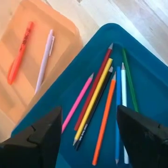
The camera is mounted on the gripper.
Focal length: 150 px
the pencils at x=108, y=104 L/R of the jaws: right
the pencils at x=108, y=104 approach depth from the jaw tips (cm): 14
